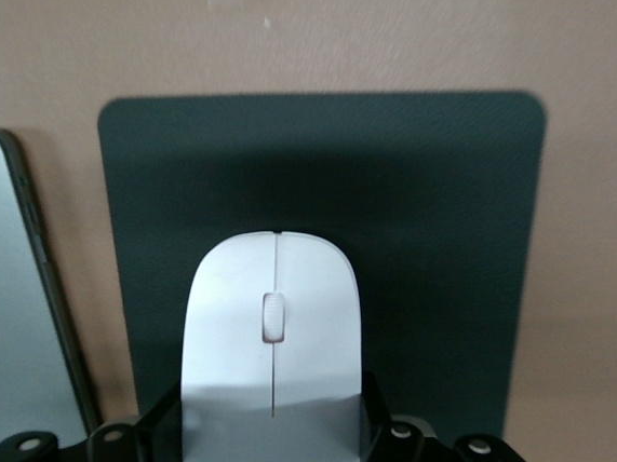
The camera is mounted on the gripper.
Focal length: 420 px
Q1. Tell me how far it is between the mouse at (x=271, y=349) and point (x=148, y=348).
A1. 74 millimeters.

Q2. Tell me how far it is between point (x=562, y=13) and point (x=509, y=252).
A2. 84 millimeters.

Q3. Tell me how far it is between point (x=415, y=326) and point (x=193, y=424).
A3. 93 millimeters.

